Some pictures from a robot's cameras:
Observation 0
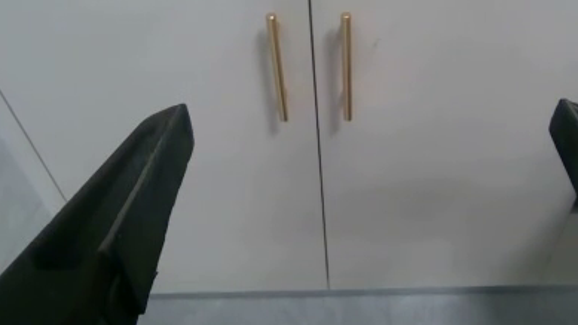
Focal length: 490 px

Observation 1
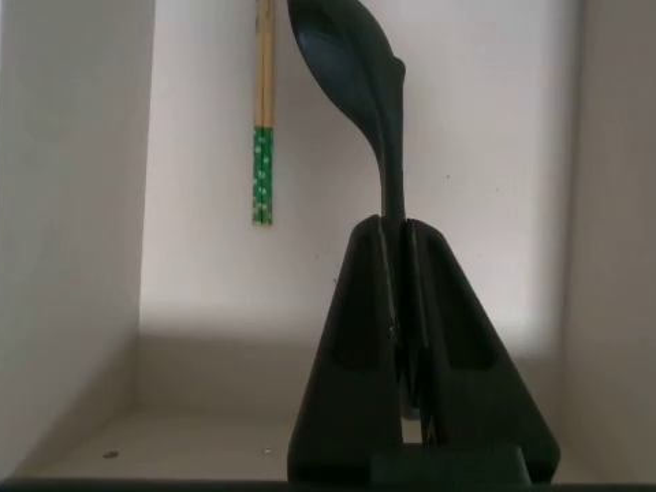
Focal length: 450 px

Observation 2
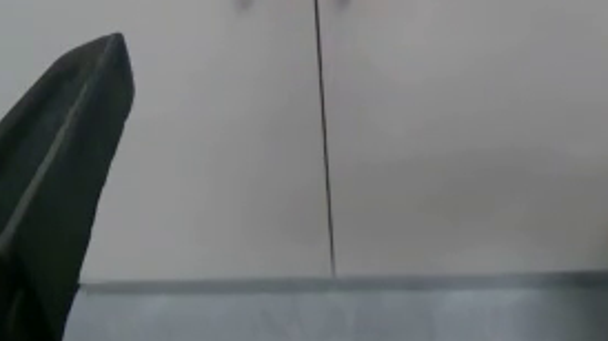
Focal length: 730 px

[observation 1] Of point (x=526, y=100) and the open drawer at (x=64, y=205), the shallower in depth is the open drawer at (x=64, y=205).
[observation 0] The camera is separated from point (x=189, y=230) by 813 millimetres.
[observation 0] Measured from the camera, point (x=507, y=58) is 549 millimetres away.
